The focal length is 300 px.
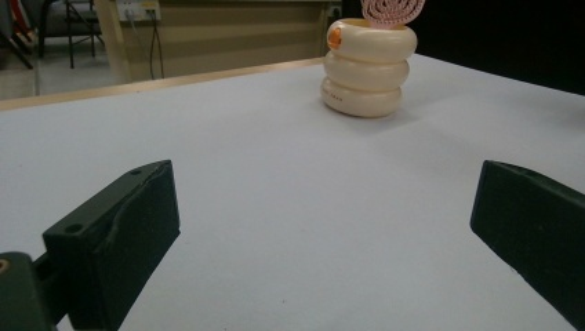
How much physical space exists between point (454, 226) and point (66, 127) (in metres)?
0.360

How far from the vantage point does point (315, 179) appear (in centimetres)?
25.2

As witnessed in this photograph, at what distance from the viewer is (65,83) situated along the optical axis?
7.303 feet

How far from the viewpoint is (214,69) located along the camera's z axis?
1603 millimetres

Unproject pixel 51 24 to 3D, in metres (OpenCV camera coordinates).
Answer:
(-2.160, -1.273, 2.665)

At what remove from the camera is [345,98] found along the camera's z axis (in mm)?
352

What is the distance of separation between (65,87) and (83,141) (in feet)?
8.012

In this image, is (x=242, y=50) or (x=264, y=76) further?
(x=242, y=50)

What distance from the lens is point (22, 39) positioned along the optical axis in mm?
2965

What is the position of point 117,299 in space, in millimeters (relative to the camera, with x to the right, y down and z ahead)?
(-38, 29, 64)

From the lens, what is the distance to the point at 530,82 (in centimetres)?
65.8

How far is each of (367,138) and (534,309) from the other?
0.199 metres

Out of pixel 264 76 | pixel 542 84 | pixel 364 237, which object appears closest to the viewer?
pixel 364 237

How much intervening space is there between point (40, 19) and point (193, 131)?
3.405 metres

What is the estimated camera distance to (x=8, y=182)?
22.0 centimetres

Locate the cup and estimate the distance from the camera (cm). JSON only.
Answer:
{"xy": [369, 66], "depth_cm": 32.9}

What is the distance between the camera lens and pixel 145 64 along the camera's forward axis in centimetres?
142.2

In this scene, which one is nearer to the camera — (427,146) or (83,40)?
(427,146)
